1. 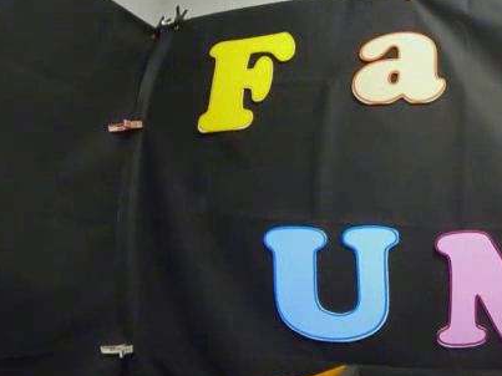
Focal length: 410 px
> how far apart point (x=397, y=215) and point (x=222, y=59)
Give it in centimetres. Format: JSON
{"answer_cm": 74.1}
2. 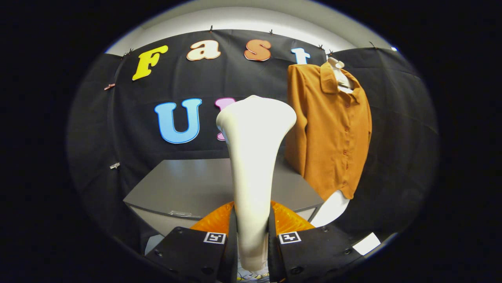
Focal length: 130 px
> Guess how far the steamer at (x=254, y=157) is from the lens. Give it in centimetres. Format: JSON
{"answer_cm": 11.2}
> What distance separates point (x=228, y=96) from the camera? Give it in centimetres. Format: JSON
{"answer_cm": 75.1}
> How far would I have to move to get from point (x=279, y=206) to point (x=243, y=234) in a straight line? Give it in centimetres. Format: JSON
{"answer_cm": 4.9}
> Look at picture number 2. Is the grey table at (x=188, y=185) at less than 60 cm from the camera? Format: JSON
{"answer": true}
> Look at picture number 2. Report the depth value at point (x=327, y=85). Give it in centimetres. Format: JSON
{"answer_cm": 32.3}
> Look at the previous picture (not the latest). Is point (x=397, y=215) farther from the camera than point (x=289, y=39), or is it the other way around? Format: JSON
{"answer": "point (x=289, y=39)"}
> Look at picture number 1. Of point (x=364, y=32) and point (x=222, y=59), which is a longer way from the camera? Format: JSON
{"answer": "point (x=222, y=59)"}
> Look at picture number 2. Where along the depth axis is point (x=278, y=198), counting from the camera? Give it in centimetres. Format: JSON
{"answer_cm": 26.3}
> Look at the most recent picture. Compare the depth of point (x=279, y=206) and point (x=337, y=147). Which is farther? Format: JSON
{"answer": "point (x=337, y=147)"}
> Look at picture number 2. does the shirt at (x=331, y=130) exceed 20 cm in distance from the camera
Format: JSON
{"answer": true}
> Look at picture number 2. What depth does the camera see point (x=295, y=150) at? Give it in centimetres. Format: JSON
{"answer_cm": 38.6}
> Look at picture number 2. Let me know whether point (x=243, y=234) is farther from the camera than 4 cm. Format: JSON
{"answer": true}
